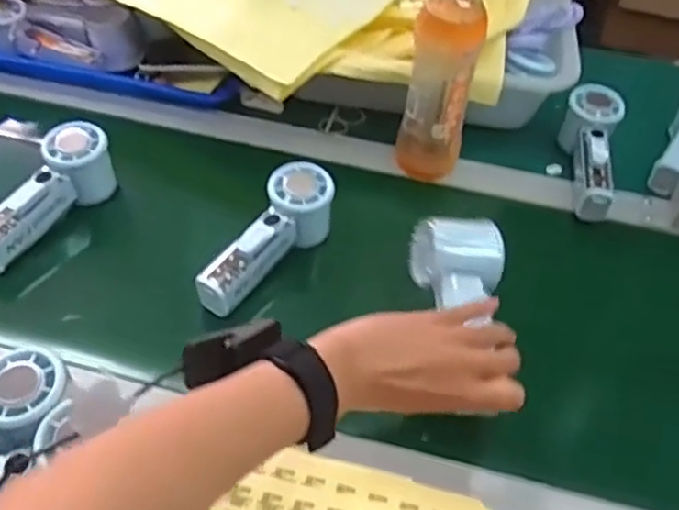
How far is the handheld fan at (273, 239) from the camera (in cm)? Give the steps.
Opposite edges: (324, 169), (216, 316)
Actual size ≈ 16.3 cm
Apparent size = √((324 - 216)² + (316 - 169)²) = 182 px
Focal length ≈ 660 px
Depth = focal length × actual size / apparent size = 660 × 16.3 / 182 = 59.1 cm
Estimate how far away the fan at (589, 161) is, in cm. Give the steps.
Opposite edges: (597, 83), (578, 219)
Actual size ≈ 14.6 cm
Apparent size = √((597 - 578)² + (219 - 83)²) = 137 px
Depth = focal length × actual size / apparent size = 660 × 14.6 / 137 = 70.3 cm
